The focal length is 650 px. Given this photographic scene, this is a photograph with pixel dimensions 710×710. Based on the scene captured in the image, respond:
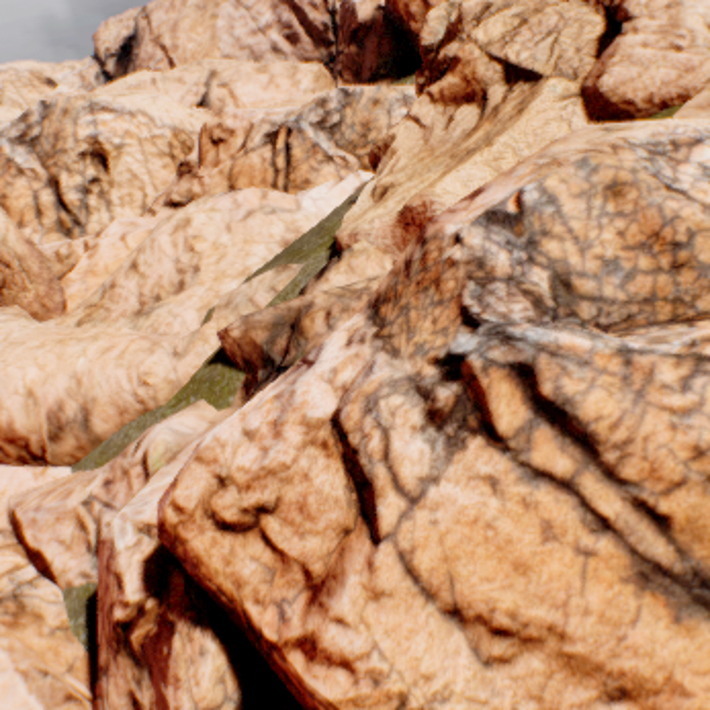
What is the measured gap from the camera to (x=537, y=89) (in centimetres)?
934

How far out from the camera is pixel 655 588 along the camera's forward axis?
13.9 ft

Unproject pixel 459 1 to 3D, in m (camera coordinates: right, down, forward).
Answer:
(1.94, -6.66, 11.75)

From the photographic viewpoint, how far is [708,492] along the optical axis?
4152mm

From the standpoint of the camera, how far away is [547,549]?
4.33 metres

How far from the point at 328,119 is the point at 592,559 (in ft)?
92.2

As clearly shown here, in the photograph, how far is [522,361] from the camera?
4.34 metres

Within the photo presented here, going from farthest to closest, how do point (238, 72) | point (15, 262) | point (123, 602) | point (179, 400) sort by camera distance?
1. point (238, 72)
2. point (15, 262)
3. point (179, 400)
4. point (123, 602)

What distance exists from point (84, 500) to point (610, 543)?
707 cm

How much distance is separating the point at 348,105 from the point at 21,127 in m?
29.8

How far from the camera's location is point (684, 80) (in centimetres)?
829

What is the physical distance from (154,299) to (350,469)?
8.81 meters

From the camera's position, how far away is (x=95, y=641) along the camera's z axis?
807 cm

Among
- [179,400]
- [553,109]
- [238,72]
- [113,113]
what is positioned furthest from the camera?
[238,72]

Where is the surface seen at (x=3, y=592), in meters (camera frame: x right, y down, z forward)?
(-4.54, 3.00, 8.57)

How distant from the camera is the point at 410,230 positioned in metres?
9.20

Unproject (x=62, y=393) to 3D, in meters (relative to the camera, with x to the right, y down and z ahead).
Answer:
(-4.58, 0.56, 10.14)

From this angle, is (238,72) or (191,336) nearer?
(191,336)

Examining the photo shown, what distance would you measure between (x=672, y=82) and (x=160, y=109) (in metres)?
44.1

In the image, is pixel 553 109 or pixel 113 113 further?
pixel 113 113

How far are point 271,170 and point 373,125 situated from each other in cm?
512

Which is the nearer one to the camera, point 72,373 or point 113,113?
point 72,373

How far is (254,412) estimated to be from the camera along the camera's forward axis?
17.3 ft
